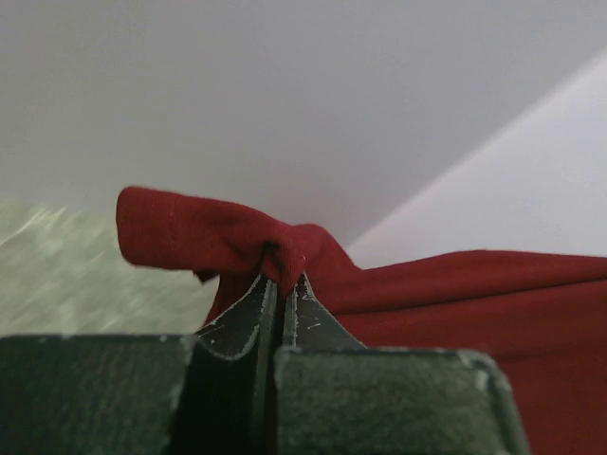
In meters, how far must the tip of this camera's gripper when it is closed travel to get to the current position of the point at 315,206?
0.685

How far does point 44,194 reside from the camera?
0.586m

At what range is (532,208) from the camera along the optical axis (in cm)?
71.5

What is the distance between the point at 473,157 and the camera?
2.680 feet

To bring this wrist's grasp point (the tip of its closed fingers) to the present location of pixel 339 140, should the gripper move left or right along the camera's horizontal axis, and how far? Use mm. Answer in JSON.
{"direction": "right", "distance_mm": 72}

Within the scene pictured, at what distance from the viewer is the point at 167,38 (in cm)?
43.8

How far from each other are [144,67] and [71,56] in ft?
0.258

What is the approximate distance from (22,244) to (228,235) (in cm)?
55.4

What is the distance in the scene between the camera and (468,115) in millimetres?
703

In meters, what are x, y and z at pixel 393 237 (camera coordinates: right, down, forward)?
(0.231, 0.019, 0.945)

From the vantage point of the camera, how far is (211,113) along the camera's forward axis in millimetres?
545

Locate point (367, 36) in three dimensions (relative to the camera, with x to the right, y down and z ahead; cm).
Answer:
(9.0, -26.6, 50.6)

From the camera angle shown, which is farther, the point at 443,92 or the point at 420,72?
the point at 443,92

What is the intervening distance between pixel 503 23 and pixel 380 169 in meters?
0.323

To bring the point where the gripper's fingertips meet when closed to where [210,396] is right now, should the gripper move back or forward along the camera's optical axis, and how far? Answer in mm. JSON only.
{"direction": "back", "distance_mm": 104}

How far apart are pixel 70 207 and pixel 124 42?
1.058 feet

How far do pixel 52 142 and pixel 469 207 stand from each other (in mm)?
777

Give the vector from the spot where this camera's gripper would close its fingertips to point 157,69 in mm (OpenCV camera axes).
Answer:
(-177, -221, 318)

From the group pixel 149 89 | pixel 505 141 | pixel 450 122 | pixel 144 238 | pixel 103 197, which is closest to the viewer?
pixel 144 238

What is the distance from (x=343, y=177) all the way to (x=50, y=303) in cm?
55.0

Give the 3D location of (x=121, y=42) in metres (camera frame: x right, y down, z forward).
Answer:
(-0.210, -0.219, 0.428)

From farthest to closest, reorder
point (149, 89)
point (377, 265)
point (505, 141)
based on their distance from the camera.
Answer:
point (377, 265), point (505, 141), point (149, 89)

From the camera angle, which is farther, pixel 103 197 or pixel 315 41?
pixel 103 197

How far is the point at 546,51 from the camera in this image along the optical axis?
61.7cm

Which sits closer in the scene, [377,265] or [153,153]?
[153,153]

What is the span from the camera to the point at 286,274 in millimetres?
128

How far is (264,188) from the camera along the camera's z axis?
72.8cm
